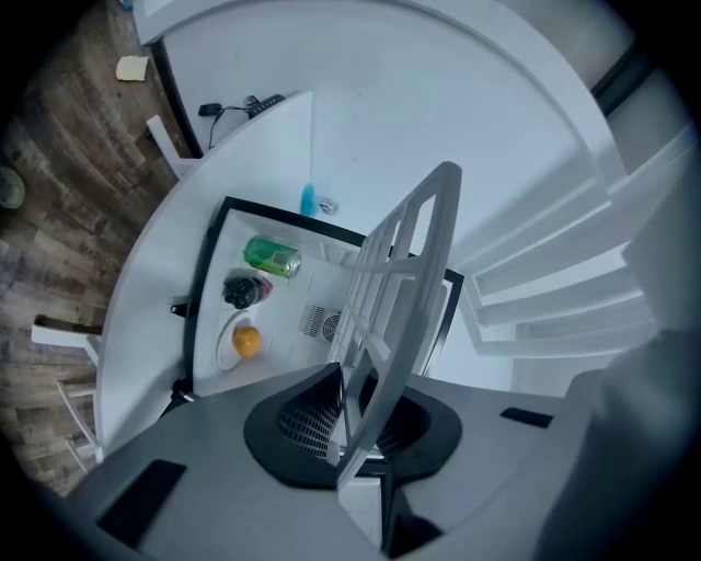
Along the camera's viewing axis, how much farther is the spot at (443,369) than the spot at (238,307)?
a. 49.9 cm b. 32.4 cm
a

